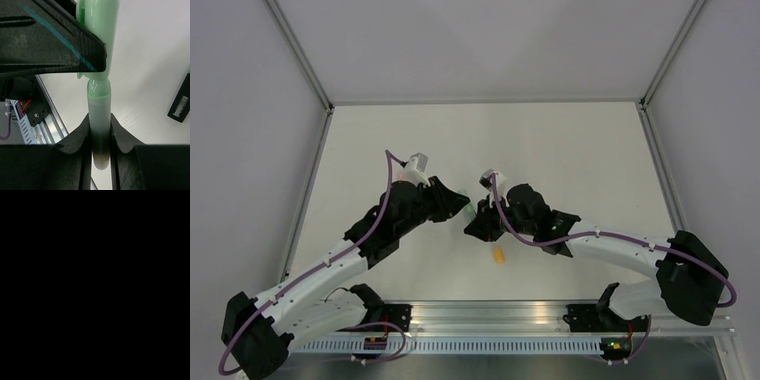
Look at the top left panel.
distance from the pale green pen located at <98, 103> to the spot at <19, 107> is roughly 41.7 centimeters
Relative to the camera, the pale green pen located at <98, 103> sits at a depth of 8.7 centimeters.
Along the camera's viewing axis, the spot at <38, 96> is 39.4 centimeters out.
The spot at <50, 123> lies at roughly 37.2 centimeters from the camera.
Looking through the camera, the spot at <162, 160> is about 3.2 centimeters away.
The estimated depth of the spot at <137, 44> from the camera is 29.2 centimeters.
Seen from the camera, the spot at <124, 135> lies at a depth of 9.1 centimeters.
